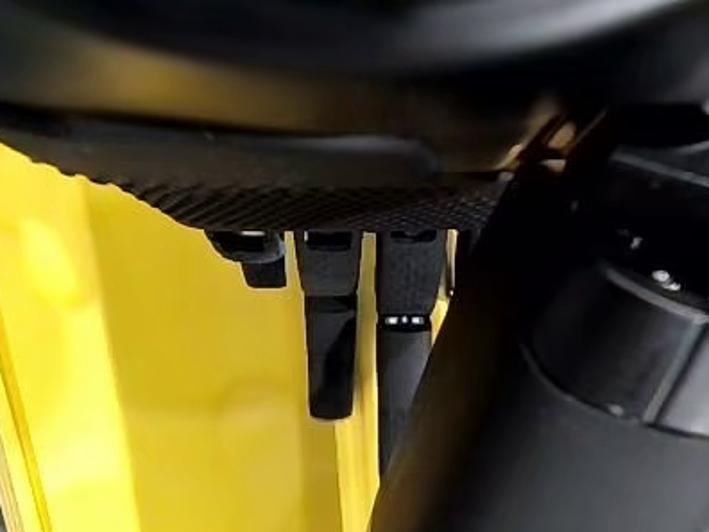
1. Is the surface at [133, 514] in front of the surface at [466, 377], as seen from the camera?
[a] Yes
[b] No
b
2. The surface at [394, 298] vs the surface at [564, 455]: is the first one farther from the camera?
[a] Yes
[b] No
a
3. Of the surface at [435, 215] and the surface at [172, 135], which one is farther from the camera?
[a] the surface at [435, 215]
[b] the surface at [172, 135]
a
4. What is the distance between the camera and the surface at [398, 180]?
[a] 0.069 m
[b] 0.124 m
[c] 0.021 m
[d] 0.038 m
a
